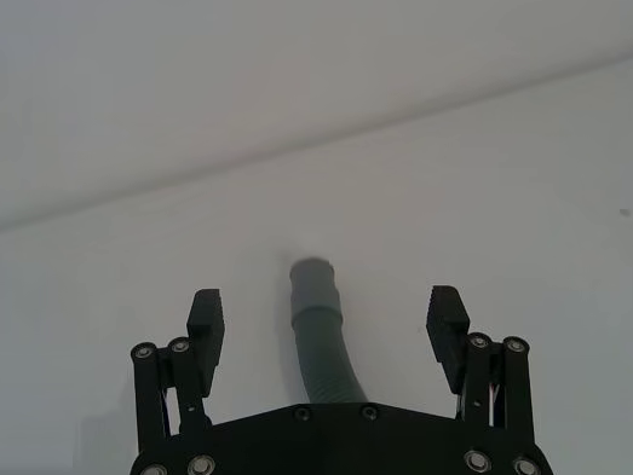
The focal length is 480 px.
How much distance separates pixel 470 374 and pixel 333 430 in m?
0.048

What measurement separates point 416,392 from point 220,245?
146 millimetres

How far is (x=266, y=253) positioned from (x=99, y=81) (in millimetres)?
146

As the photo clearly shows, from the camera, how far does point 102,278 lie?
0.919ft

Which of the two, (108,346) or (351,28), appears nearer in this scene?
(108,346)

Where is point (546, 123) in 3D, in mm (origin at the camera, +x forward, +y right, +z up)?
(384, 184, 91)

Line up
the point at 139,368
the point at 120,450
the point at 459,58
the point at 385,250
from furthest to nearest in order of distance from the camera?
the point at 459,58 → the point at 385,250 → the point at 120,450 → the point at 139,368

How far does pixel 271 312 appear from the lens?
258 millimetres

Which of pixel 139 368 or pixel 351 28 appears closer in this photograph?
pixel 139 368

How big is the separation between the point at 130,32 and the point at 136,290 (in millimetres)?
152

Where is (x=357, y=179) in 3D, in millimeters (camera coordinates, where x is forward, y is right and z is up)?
(338, 29, 41)

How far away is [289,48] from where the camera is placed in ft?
1.075

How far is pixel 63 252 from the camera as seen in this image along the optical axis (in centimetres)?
29.8

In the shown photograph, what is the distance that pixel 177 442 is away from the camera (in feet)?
0.358

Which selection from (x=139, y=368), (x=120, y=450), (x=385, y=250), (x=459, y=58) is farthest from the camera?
(x=459, y=58)

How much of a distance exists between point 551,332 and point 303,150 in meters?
0.215

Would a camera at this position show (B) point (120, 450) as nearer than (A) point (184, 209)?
Yes

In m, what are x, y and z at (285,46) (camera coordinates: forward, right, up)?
(0.325, -0.021, 0.129)

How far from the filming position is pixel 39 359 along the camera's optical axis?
9.39 inches

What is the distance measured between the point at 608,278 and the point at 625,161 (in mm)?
128

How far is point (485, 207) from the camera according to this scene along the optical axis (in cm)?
31.1

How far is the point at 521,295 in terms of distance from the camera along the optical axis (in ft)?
0.845

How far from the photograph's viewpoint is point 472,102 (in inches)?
16.23
